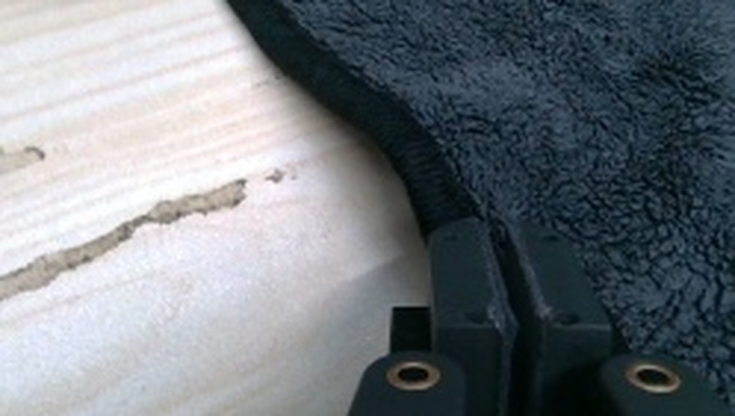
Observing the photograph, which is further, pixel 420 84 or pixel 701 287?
pixel 420 84

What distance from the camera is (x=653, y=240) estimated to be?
10.1cm

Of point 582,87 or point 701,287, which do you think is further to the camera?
point 582,87

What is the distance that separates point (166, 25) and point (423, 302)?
84 millimetres

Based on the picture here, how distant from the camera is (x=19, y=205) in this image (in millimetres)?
122

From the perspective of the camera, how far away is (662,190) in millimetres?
109

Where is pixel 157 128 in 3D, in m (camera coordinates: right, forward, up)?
(-0.041, 0.131, 0.015)

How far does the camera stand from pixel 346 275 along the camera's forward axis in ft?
0.38

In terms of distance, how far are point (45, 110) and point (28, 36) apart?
20 millimetres

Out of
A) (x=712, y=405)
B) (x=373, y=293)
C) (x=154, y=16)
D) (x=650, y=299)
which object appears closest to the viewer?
(x=712, y=405)

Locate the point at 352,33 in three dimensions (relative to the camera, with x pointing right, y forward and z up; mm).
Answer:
(-3, 131, 35)

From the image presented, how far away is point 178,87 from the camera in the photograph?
137 millimetres

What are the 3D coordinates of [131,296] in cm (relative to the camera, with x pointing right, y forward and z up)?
(-4.0, 11.3, -1.5)

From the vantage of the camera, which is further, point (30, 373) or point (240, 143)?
point (240, 143)

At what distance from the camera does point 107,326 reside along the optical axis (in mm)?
111

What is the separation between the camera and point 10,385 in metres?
0.11

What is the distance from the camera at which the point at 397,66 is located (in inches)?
4.95

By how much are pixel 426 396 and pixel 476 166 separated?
0.169 feet

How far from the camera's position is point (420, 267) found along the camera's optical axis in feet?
0.36

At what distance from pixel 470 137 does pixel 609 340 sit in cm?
5.0

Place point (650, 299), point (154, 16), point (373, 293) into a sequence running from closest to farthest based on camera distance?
point (650, 299), point (373, 293), point (154, 16)

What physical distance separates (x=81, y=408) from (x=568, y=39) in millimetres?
118

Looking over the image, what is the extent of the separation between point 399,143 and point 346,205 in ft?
0.06
